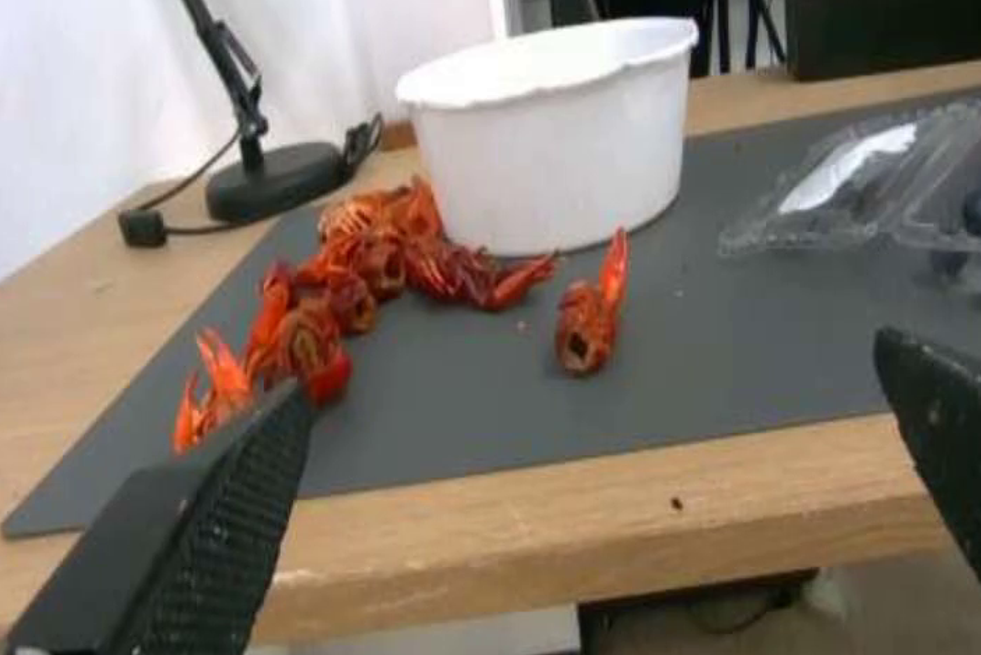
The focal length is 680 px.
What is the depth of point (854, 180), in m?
0.400
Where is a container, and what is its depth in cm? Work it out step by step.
Location: (553, 130)
Endpoints: (426, 166), (684, 115)
Size in the image = √((684 − 426)² + (166 − 115)²) = 263 px
Actual size ≈ 17.9 cm
Depth = focal length × actual size / size in the image = 680 × 17.9 / 263 = 46.3 cm
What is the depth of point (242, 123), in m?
0.701
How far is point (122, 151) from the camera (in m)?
0.880
